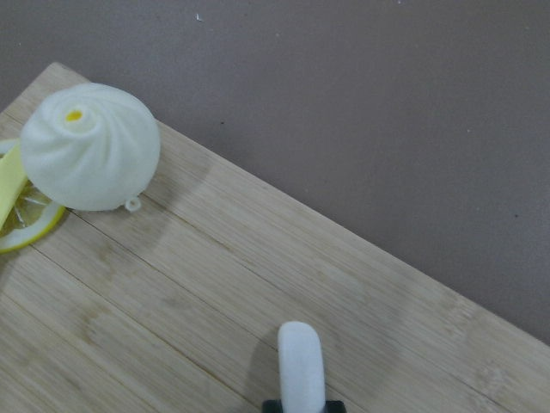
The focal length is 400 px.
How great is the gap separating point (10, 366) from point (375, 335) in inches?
6.02

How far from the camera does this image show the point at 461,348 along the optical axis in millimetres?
170

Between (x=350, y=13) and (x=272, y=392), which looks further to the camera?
(x=350, y=13)

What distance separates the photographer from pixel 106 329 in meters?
0.171

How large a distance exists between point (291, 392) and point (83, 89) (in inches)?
5.98

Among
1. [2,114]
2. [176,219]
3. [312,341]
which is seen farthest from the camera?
[2,114]

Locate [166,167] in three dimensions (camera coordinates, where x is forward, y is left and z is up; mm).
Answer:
(199, 54, 21)

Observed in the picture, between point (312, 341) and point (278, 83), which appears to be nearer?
point (312, 341)

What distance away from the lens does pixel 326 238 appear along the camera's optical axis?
18.8 cm

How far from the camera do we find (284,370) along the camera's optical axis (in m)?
0.151

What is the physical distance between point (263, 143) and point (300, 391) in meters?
0.130

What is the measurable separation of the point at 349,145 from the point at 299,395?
133 millimetres

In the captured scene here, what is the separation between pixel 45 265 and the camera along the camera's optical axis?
180 mm

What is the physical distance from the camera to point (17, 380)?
16.3 centimetres

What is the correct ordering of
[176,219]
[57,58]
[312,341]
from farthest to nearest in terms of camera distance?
[57,58]
[176,219]
[312,341]

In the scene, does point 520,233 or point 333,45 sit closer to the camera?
point 520,233

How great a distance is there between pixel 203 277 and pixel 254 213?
0.038 meters

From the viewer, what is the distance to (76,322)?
0.562ft

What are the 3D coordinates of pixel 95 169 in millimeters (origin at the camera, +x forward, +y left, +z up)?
(164, 73, 16)

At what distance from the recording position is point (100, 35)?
9.85 inches

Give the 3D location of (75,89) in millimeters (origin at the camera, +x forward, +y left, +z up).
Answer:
(174, 87, 52)

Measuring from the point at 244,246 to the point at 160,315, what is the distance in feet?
0.155

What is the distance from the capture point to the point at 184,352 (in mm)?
168
